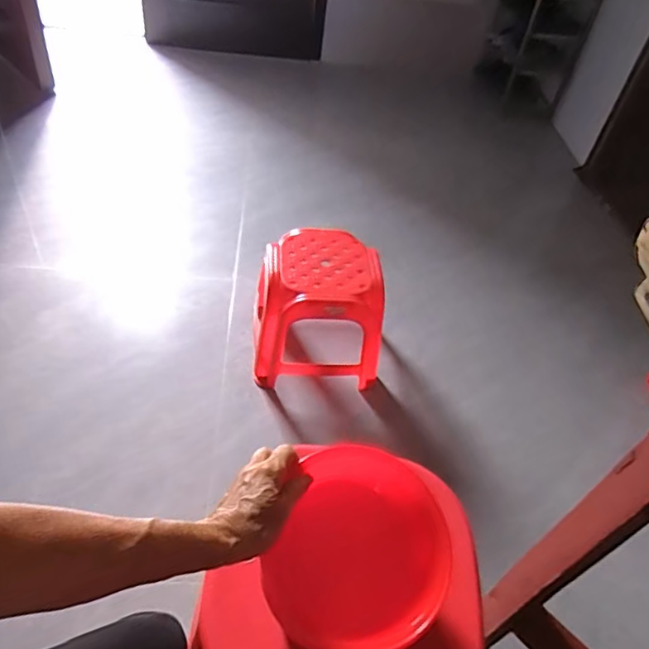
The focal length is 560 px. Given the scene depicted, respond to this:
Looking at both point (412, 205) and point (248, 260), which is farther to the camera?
point (412, 205)

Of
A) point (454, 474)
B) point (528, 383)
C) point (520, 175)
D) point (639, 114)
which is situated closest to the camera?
point (454, 474)

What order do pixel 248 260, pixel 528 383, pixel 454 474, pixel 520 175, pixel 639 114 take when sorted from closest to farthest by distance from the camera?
pixel 454 474 < pixel 528 383 < pixel 248 260 < pixel 639 114 < pixel 520 175

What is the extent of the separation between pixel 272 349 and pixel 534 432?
2.033ft

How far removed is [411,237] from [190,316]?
2.519 ft

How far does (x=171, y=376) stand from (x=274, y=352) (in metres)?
0.255

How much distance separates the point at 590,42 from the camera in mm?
2248

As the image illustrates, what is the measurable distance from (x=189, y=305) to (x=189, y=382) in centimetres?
24.4

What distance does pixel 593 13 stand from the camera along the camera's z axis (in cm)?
224.4

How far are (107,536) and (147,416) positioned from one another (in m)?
0.871

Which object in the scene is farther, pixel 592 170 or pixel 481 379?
pixel 592 170

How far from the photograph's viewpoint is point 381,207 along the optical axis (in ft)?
6.249

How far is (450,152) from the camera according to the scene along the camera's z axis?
7.283 ft

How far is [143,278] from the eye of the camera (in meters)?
1.495

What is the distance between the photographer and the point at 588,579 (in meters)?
1.075

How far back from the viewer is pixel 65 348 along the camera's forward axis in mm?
1317

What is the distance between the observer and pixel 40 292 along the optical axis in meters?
1.423

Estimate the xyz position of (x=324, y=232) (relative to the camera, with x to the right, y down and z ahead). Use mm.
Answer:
(-1, -217, 1307)

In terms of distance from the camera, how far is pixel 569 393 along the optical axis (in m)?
1.373

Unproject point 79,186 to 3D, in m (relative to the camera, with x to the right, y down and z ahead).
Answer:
(-0.766, -0.431, 1.730)

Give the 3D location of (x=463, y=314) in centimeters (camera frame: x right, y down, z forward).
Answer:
(39.0, -2.7, 157.4)

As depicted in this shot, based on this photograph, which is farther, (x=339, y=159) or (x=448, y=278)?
(x=339, y=159)

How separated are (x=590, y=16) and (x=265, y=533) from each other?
2539 millimetres
